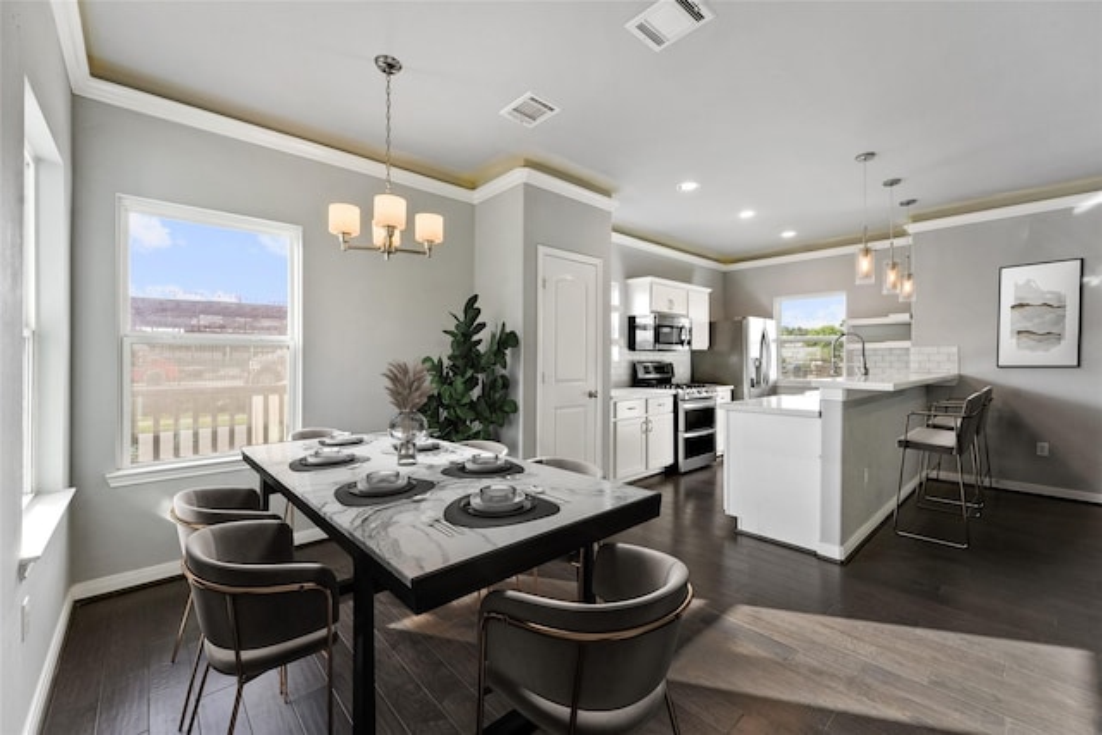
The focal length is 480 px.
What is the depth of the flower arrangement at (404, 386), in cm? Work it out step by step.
Endpoints: (404, 360), (404, 413)
True span ~ 23.0 cm
Span in the image = 413 - 360 = 53 px
Distance from the camera = focal length * true span / span in the image = 480 * 23.0 / 53 = 208.3 cm
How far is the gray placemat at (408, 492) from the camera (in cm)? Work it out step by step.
Endpoints: (333, 495), (434, 487)
True span ~ 35.4 cm
Span in the image = sqrt((434 - 333)**2 + (495 - 487)**2) = 101 px
Distance from the camera = focal length * true span / span in the image = 480 * 35.4 / 101 = 168.2 cm
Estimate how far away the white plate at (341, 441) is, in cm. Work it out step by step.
Endpoints: (318, 440), (365, 439)
True span ~ 25.4 cm
Span in the image = sqrt((365 - 318)**2 + (440 - 439)**2) = 47 px
Distance from the camera = focal length * true span / span in the image = 480 * 25.4 / 47 = 259.4 cm
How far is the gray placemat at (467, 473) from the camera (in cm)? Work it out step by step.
Endpoints: (440, 471), (524, 468)
True span ~ 35.5 cm
Span in the image = sqrt((524 - 440)**2 + (471 - 468)**2) = 84 px
Distance from the camera = focal length * true span / span in the image = 480 * 35.5 / 84 = 202.9 cm
